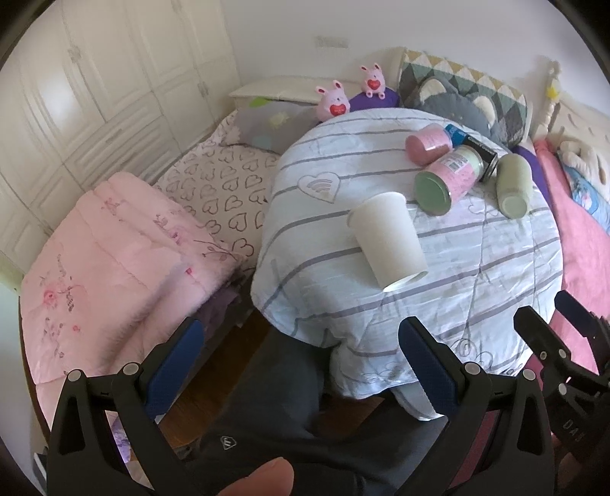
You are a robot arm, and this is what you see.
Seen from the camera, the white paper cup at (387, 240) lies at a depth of 21.7 centimetres.
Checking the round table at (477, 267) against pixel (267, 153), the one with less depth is the round table at (477, 267).
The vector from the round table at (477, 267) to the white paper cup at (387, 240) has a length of 14.4 centimetres.
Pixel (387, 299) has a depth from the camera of 23.7 centimetres.
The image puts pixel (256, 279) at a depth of 38.5 centimetres.
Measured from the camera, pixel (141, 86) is 102.9 centimetres away.
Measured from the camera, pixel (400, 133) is 40.2 centimetres away.
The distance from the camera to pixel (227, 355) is 91.7 centimetres.
